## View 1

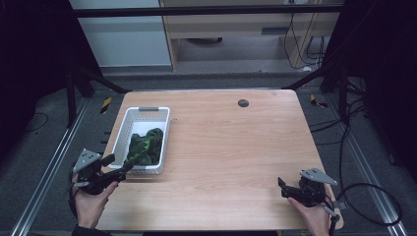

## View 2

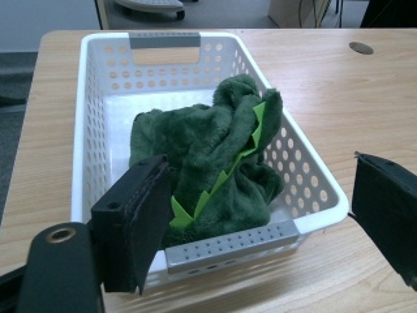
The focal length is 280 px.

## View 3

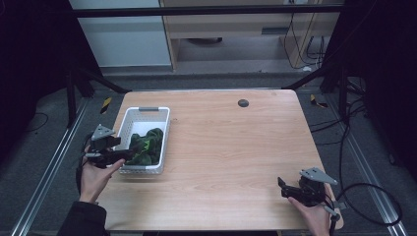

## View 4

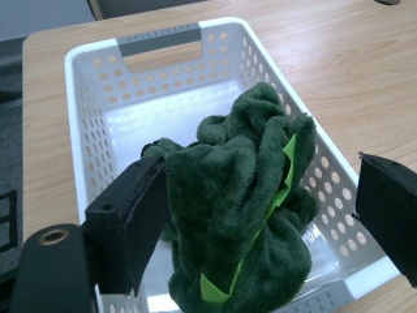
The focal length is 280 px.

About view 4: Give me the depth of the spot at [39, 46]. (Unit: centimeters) About 39.1 cm.
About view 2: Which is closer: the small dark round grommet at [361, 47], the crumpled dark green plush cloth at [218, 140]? The crumpled dark green plush cloth.
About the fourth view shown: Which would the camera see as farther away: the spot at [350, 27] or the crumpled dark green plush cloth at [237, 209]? The spot at [350, 27].
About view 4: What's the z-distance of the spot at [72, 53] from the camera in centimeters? About 26.0 cm.
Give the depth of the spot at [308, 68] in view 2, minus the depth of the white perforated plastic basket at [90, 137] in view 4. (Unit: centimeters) 21.7 cm.
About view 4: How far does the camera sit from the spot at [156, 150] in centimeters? About 21.7 cm.
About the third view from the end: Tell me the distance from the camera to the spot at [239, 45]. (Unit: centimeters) About 32.7 cm.
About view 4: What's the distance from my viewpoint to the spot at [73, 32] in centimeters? About 40.5 cm.
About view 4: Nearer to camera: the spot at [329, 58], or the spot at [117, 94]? The spot at [117, 94].
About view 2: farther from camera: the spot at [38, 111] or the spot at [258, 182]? The spot at [38, 111].
